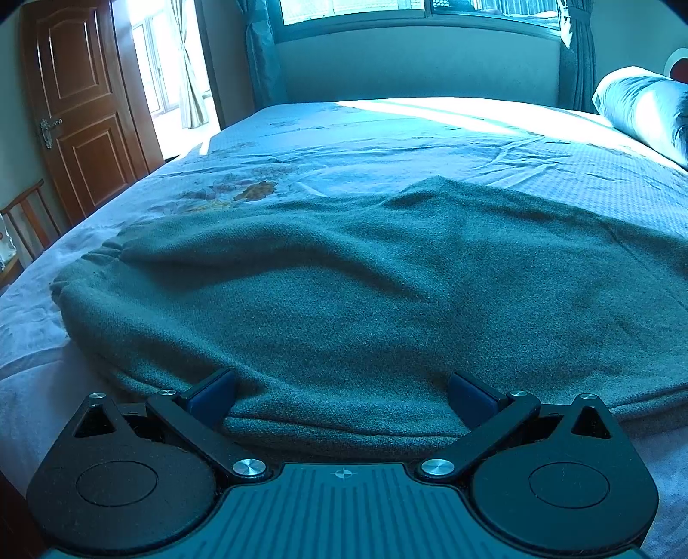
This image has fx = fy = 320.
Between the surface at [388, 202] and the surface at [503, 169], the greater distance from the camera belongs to the surface at [503, 169].
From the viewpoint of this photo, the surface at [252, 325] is 17.6 centimeters away.
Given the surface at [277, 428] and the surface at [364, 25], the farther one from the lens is the surface at [364, 25].
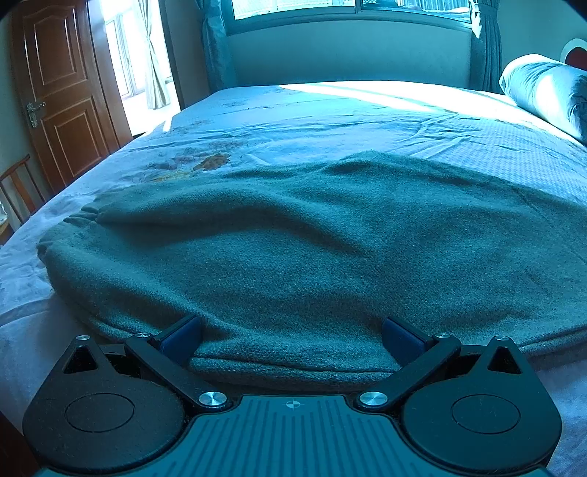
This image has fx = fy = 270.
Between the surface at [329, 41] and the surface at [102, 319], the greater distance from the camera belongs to the surface at [329, 41].
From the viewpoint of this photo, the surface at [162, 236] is 20.7 centimeters away.
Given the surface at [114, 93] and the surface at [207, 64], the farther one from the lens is the surface at [114, 93].
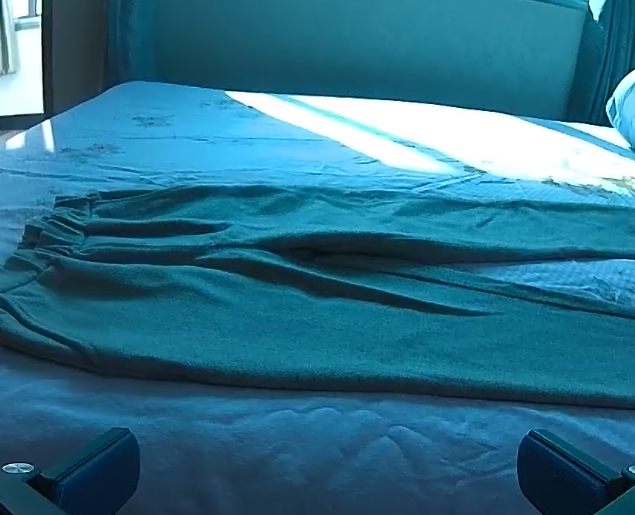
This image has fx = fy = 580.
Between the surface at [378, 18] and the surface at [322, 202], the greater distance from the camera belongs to the surface at [378, 18].
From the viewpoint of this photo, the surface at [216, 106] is 135.3 centimeters away.
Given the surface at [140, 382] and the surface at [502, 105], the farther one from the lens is the surface at [502, 105].
